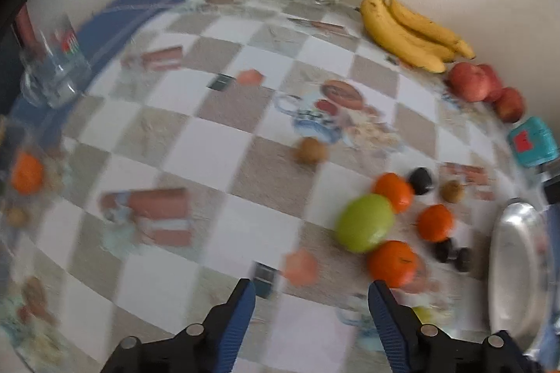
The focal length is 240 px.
The real width of the green mango at (365, 221) is roughly 3.7 centimeters.
From the lens, the green mango at (365, 221) is about 17.1 centimeters away.
Going straight from the green mango at (365, 221) to the checkered tablecloth at (243, 226) covers 9.3 centimeters.
